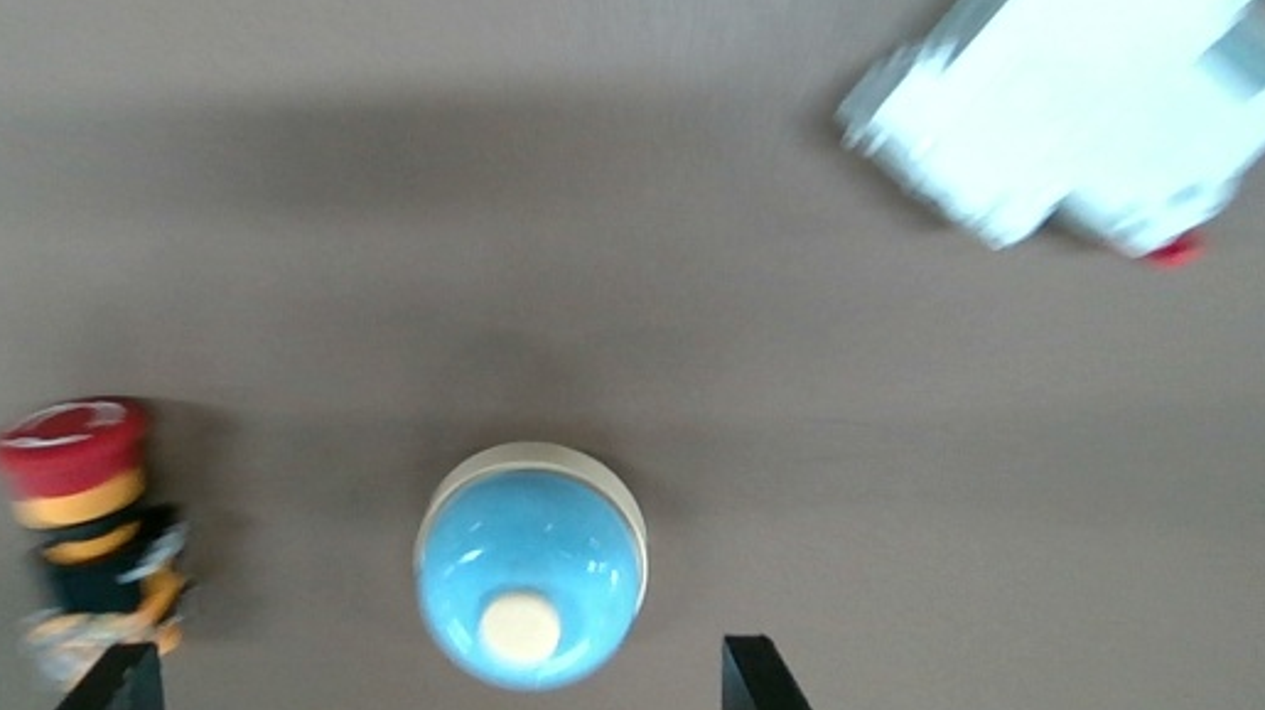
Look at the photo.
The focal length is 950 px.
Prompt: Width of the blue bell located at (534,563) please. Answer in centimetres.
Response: 6.2 centimetres

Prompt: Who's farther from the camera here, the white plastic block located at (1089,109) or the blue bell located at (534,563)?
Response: The blue bell

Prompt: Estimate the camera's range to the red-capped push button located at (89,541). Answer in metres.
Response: 0.257 metres

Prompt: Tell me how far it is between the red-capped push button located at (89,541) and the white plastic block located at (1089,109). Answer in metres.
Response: 0.262 metres

